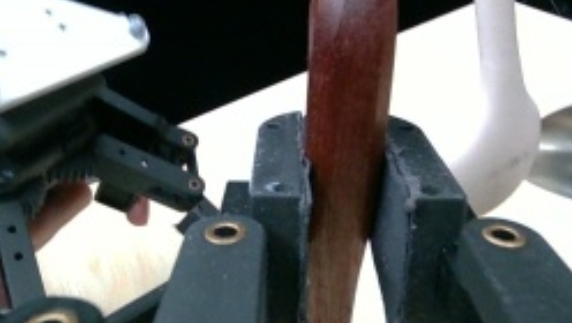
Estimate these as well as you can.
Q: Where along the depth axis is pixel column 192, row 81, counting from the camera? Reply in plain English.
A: The distance between the lens and pixel column 192, row 81 is 114 centimeters.
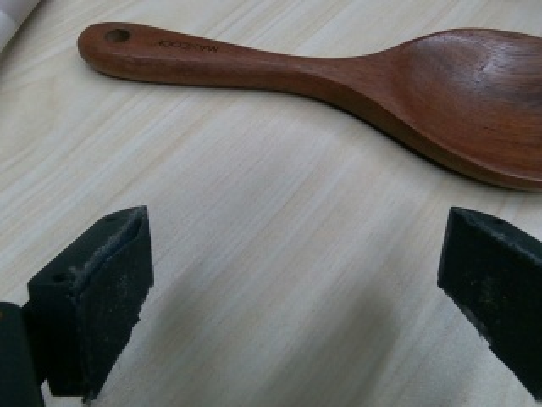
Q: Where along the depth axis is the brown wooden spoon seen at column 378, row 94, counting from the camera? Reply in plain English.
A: The distance between the lens and the brown wooden spoon seen at column 378, row 94 is 14 centimeters.
